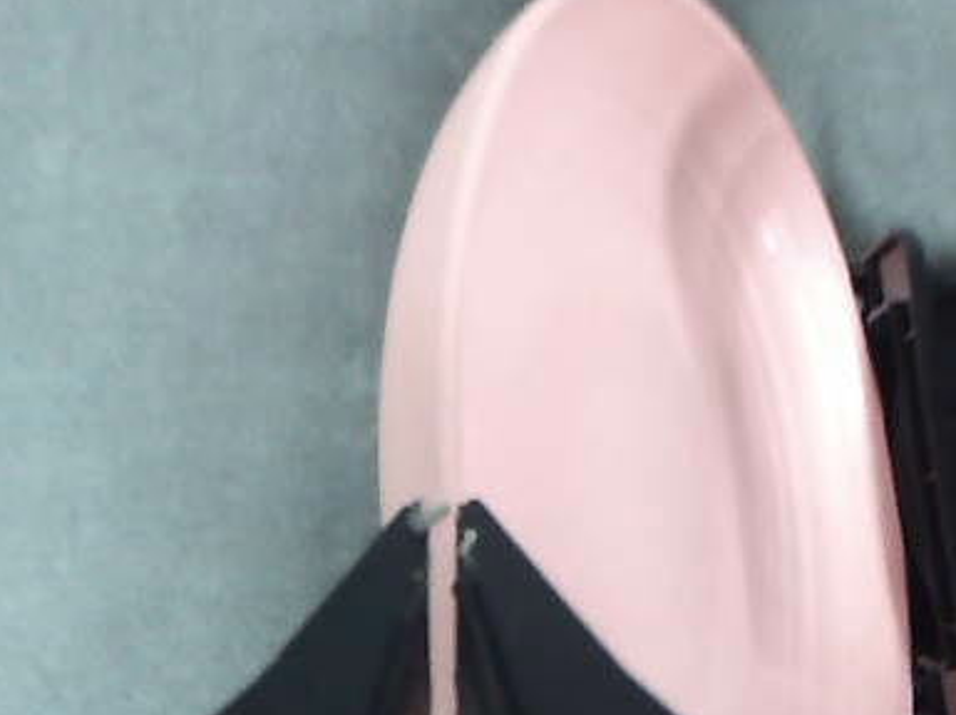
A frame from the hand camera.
[INFO] the pink plate near (649,420) camera distance (centimetres): 24.4
